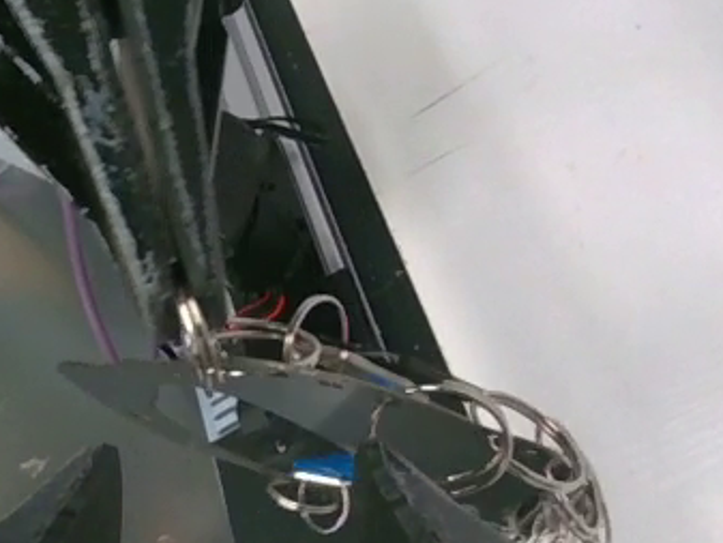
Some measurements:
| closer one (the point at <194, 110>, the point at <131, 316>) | point at <194, 110> |
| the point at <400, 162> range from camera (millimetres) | 616 |
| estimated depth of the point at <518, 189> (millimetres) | 567 |
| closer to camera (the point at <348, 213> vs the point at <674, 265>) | point at <674, 265> |
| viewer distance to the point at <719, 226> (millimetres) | 503 |
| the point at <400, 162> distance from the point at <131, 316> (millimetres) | 223 |
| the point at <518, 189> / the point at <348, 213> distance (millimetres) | 113 |
